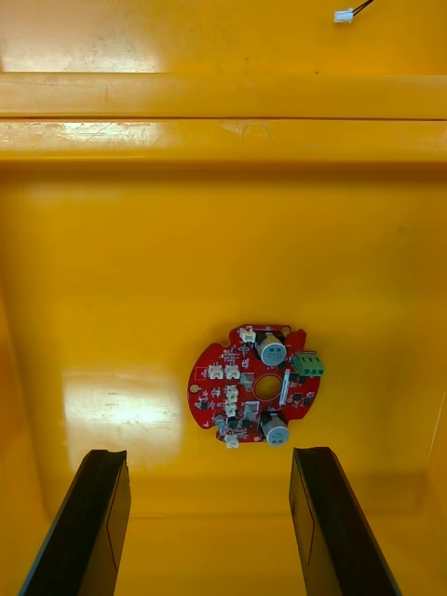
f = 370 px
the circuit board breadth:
90 mm
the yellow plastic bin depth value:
210 mm
